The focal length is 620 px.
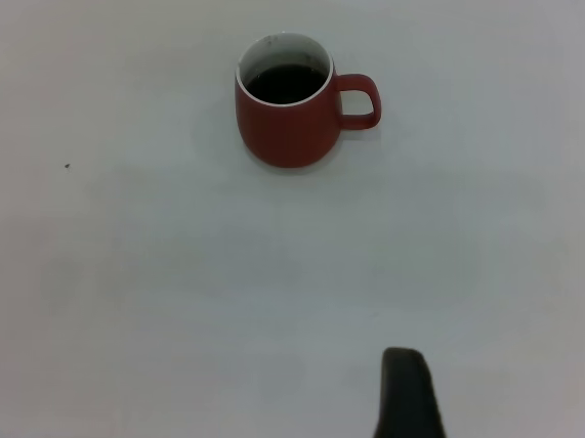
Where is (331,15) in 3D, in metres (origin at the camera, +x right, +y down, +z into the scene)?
(0.042, -0.218, 0.671)

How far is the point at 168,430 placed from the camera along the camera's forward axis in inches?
18.40

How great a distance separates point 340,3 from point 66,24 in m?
0.296

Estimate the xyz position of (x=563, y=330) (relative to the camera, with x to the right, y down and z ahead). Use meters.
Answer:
(0.214, 0.088, 0.494)

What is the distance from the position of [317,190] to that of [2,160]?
29.7 cm

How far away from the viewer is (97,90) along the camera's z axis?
2.065ft

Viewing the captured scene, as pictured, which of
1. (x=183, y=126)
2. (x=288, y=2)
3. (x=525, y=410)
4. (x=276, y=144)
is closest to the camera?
(x=525, y=410)

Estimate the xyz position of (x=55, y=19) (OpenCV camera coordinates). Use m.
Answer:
(-0.255, -0.215, 0.680)

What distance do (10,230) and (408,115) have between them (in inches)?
14.94

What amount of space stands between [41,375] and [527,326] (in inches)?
15.08

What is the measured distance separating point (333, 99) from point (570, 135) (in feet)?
0.757

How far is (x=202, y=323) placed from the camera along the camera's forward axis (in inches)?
19.95

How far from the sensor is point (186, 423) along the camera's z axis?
1.540ft

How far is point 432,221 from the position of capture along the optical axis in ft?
1.787

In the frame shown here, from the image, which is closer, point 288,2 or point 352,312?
point 352,312

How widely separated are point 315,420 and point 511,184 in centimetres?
27.2

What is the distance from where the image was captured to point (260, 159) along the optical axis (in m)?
0.571

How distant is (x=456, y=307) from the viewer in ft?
1.659

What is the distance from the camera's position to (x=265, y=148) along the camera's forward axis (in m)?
0.552

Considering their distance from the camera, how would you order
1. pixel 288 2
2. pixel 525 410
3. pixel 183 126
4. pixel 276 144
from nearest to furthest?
1. pixel 525 410
2. pixel 276 144
3. pixel 183 126
4. pixel 288 2

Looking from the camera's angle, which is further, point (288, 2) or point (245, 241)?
point (288, 2)

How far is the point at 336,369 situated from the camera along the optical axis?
1.589 feet

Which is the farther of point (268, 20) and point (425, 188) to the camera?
point (268, 20)
